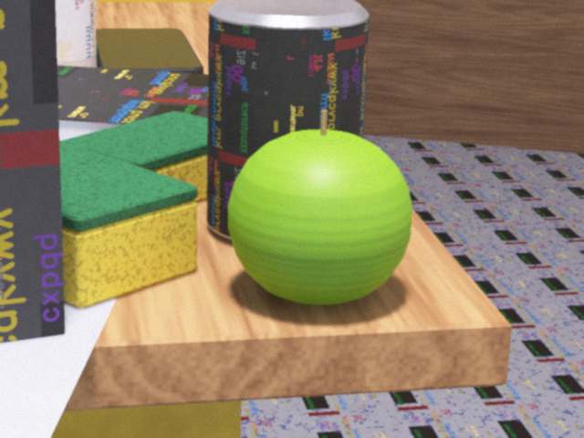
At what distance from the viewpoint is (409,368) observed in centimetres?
53.5

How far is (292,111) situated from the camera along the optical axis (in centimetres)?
57.9

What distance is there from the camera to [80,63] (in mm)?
915

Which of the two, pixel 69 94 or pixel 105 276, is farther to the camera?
pixel 69 94

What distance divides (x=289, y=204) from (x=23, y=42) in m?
0.119

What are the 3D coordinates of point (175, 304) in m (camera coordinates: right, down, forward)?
(-0.048, 0.035, 0.543)

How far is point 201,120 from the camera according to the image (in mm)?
705

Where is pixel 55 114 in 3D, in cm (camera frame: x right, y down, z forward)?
(-8.7, -3.8, 48.1)

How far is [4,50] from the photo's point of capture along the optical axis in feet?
1.529

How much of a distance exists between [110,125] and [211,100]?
0.147 m

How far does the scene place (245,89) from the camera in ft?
1.906

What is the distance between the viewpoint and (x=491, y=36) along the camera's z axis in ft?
12.299

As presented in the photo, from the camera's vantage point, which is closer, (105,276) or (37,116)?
(37,116)

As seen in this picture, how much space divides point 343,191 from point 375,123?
3414 millimetres

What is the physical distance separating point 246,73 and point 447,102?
130.11 inches

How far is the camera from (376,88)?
3870 mm

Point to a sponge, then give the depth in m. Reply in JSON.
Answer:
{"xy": [121, 226], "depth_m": 0.538}

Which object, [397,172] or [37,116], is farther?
[397,172]
